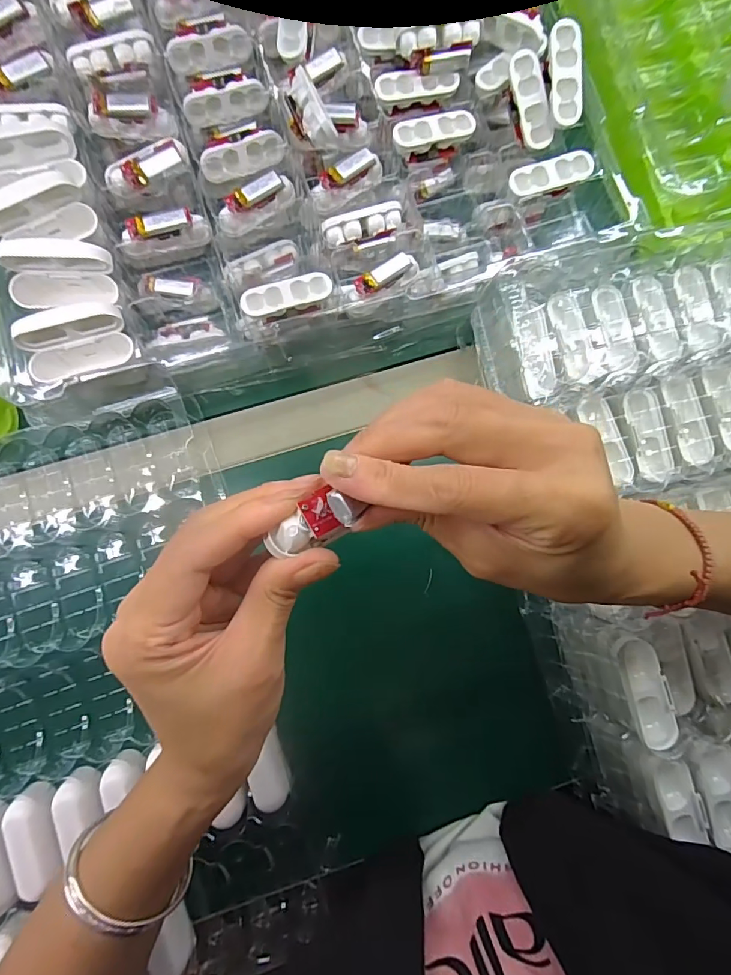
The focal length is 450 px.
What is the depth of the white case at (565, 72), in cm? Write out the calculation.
Edge pixels: (564, 18), (566, 128)
Real size ≈ 7.6 cm
Size in pixels = √((566 − 564)² + (128 − 18)²) = 110 px
Distance from the camera = focal length × real size / size in pixels = 450 × 7.6 / 110 = 31.1 cm
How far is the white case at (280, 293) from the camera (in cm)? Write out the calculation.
Edge pixels: (239, 307), (333, 284)
Real size ≈ 6.7 cm
Size in pixels = √((333 − 239)² + (307 − 284)²) = 97 px
Distance from the camera = focal length × real size / size in pixels = 450 × 6.7 / 97 = 31.1 cm
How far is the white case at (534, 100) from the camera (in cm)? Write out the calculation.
Edge pixels: (518, 50), (541, 150)
Real size ≈ 7.5 cm
Size in pixels = √((541 − 518)² + (150 − 50)²) = 103 px
Distance from the camera = focal length × real size / size in pixels = 450 × 7.5 / 103 = 32.8 cm
